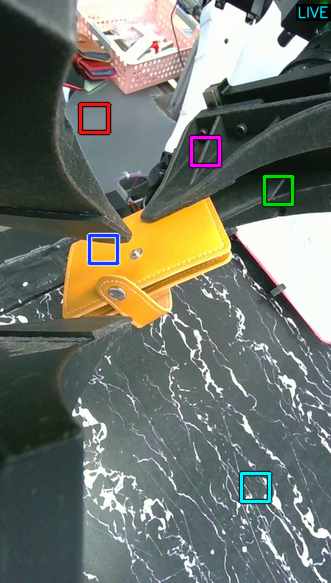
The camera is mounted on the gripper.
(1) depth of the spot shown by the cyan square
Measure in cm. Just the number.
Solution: 44.7
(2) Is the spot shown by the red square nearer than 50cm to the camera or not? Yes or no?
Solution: No
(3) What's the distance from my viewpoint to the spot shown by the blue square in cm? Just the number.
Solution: 19.8
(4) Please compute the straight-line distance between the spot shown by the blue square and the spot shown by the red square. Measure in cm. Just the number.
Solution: 61.1
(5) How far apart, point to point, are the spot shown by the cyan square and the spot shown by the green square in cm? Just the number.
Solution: 44.0
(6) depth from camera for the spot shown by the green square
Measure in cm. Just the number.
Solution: 19.0
